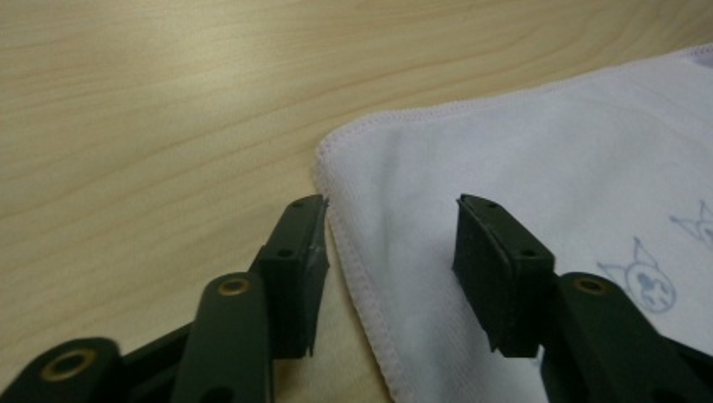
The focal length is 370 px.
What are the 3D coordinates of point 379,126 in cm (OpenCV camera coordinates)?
(0.9, -2.7, 13.5)

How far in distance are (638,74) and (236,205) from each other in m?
0.243

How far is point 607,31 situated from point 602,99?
0.280ft

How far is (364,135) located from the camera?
0.413ft

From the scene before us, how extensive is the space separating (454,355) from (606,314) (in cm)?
3.7

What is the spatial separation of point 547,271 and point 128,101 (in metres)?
0.136

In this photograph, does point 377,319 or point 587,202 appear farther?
point 587,202

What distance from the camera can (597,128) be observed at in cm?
17.5

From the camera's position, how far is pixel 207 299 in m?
0.064

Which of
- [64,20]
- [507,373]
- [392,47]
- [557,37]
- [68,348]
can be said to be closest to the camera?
[68,348]

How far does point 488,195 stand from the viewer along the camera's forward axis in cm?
12.9

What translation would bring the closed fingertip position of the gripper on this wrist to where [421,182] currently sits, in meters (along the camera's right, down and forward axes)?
(0.011, -0.013, 0.008)

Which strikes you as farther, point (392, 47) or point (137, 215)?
point (392, 47)

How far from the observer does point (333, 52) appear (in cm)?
16.4

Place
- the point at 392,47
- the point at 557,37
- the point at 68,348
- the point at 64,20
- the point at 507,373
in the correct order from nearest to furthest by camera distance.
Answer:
the point at 68,348, the point at 507,373, the point at 64,20, the point at 392,47, the point at 557,37

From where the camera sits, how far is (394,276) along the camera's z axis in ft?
0.307

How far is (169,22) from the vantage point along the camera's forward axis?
15.1 cm

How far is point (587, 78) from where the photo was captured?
201mm

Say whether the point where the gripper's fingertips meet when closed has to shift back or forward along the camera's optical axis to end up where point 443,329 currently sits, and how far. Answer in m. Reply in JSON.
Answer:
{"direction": "back", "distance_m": 0.024}

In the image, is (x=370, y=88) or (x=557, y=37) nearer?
(x=370, y=88)

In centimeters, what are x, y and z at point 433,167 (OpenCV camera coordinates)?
(2.8, -1.2, 12.9)

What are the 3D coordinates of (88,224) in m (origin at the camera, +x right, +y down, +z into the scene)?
(-0.074, 0.006, 0.100)

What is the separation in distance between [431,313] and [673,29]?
1.041ft

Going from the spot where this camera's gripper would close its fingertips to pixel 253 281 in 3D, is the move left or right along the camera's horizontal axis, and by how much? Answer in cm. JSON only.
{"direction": "left", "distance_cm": 3.0}

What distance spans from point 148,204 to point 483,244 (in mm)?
93

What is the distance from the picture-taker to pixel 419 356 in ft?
0.278

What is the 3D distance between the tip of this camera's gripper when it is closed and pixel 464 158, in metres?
0.047
